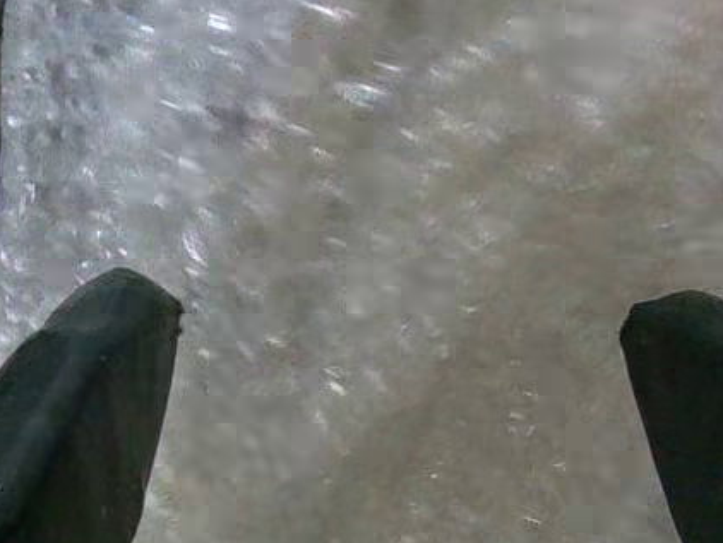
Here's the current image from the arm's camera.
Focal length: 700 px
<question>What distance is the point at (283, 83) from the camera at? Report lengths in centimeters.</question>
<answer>11.0 cm</answer>
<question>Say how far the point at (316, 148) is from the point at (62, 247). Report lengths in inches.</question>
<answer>2.1 in</answer>
